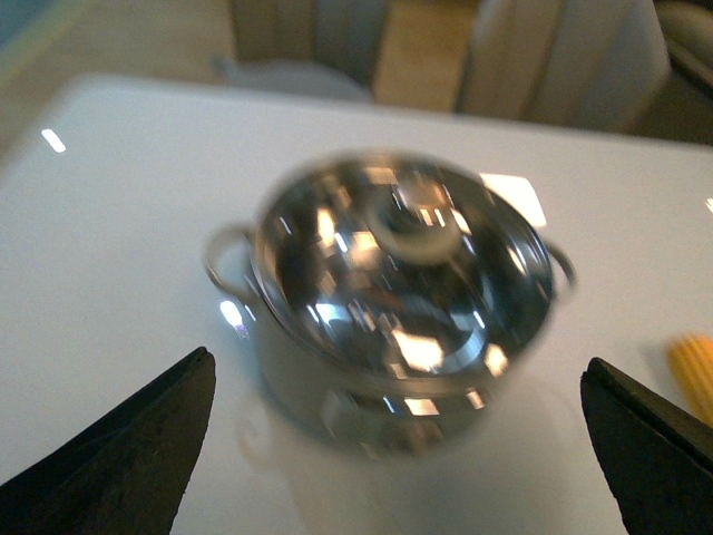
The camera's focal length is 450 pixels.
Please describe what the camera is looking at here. A shiny, silver-coloured pot with a lid and two side handles sits on a glossy white surface. Part of a yellow object shows at the right edge, and two dark gripper fingers reach in from the lower corners. The background beyond the table is blurry, with beige and brown shapes.
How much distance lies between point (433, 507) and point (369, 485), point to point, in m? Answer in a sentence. The distance of point (433, 507) from point (369, 485) is about 0.055 m.
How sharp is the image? Rather blurry and soft
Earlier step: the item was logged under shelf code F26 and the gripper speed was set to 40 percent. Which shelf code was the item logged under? The item was logged under shelf code F26.
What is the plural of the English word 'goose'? The plural of 'goose' is 'geese'.
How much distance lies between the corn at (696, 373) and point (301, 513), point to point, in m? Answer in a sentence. The segment joining the corn at (696, 373) and point (301, 513) has a length of 0.396 m.
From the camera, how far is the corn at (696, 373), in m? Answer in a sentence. The depth at the corn at (696, 373) is 0.431 m.
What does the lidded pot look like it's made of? It looks like it's made of polished metal.
